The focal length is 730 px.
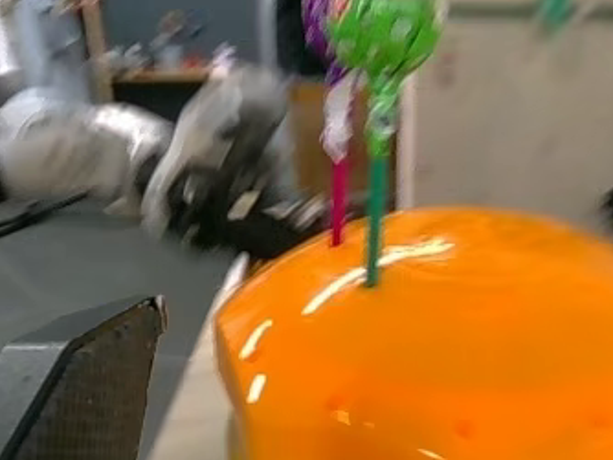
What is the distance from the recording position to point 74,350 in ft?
0.257

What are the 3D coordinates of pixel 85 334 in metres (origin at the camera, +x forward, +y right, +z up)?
(0.082, -0.024, -0.012)

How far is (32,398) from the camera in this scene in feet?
0.234

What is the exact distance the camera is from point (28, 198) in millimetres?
436

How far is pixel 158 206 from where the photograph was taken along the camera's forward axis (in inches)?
16.86

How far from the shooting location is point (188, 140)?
0.419 meters

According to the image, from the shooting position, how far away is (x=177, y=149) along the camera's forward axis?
1.386ft

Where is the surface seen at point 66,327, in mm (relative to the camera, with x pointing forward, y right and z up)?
(86, -27, -11)

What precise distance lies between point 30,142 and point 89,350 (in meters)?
0.376

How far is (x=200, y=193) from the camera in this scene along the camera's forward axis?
41.9cm

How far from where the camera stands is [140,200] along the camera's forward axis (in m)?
0.437

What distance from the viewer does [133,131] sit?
1.447 feet

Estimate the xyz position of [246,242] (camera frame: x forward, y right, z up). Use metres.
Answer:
(0.419, -0.033, -0.008)
